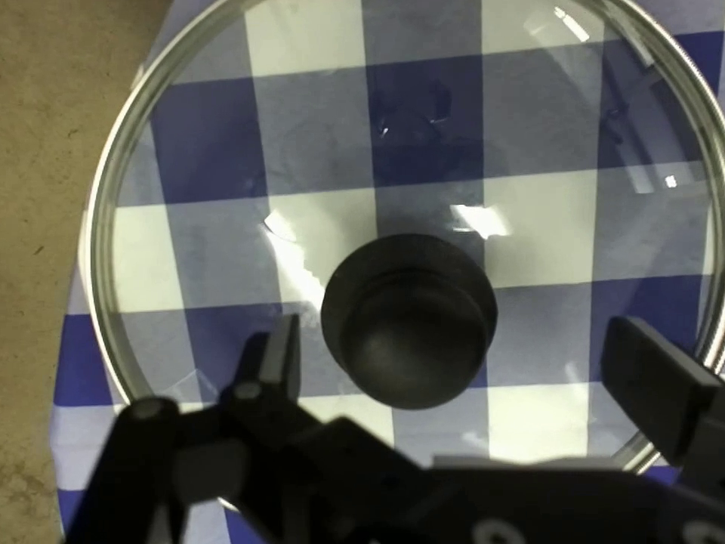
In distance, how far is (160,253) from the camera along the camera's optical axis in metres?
0.221

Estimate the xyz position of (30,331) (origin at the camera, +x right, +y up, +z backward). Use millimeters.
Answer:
(-642, -115, -1055)

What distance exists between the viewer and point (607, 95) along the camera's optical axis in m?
0.197

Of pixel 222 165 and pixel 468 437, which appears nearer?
pixel 222 165

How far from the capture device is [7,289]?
1.029 m

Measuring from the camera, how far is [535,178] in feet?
0.677

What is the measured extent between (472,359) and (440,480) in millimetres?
81

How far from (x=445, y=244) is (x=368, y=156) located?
48 millimetres

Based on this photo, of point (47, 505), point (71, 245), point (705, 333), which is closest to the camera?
point (705, 333)

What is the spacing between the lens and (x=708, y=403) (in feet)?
0.391

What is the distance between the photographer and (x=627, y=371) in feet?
0.490

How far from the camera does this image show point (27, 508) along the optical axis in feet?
3.892

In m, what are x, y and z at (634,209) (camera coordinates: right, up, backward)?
(0.101, 0.023, -0.208)

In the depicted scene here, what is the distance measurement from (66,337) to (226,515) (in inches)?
4.34

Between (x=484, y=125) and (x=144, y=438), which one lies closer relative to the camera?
(x=144, y=438)

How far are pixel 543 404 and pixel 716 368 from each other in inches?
2.56

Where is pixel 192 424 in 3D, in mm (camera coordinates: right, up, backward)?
(-34, -30, -109)

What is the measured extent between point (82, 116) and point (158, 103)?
85.3 centimetres

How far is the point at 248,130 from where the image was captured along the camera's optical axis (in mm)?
205

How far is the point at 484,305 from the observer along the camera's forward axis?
0.561 feet

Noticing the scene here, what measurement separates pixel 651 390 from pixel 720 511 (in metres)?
0.065

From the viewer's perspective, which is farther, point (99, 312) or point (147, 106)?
point (99, 312)

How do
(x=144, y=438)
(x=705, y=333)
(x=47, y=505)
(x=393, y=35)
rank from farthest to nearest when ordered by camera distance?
1. (x=47, y=505)
2. (x=705, y=333)
3. (x=393, y=35)
4. (x=144, y=438)
